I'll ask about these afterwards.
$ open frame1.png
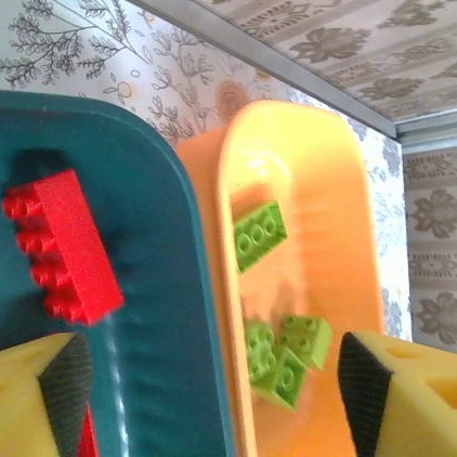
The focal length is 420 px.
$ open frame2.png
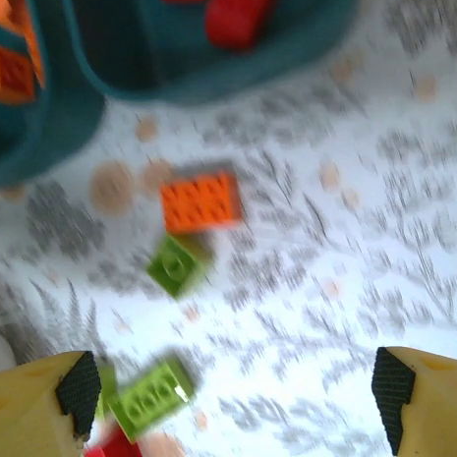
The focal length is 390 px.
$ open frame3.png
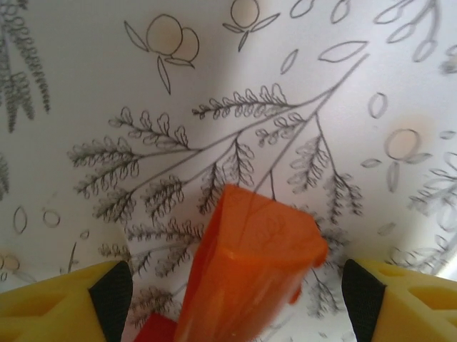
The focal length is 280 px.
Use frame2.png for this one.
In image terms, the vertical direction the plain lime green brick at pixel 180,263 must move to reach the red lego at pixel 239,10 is up.
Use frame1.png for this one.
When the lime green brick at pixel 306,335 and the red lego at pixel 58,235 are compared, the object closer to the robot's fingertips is the red lego.
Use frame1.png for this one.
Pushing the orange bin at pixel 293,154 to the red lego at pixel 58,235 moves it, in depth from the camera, closer
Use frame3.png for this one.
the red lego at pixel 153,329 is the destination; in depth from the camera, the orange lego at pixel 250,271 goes farther
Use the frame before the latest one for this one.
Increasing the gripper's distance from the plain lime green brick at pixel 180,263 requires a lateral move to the right.
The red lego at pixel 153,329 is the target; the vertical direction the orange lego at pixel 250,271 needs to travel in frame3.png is down.
